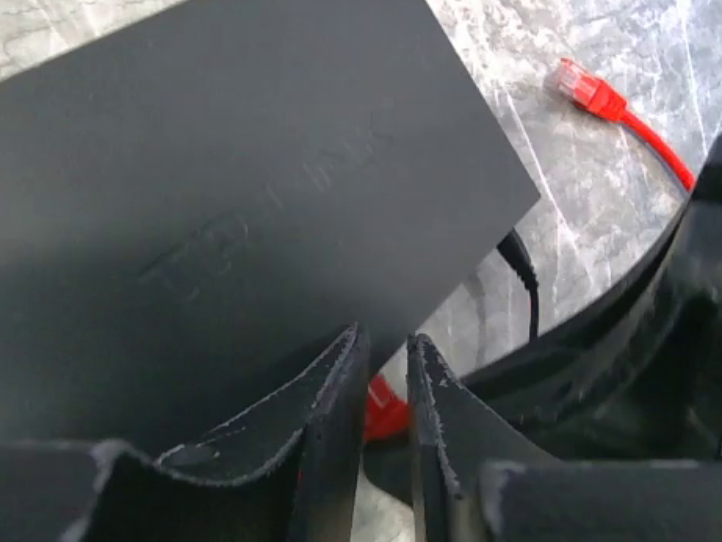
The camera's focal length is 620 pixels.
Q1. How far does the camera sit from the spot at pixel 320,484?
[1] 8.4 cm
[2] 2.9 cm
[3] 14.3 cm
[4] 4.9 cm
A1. [1] 8.4 cm

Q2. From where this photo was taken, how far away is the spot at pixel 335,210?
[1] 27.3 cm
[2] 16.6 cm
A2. [2] 16.6 cm

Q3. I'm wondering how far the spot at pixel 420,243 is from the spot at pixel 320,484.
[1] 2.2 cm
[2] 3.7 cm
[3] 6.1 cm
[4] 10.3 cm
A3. [4] 10.3 cm

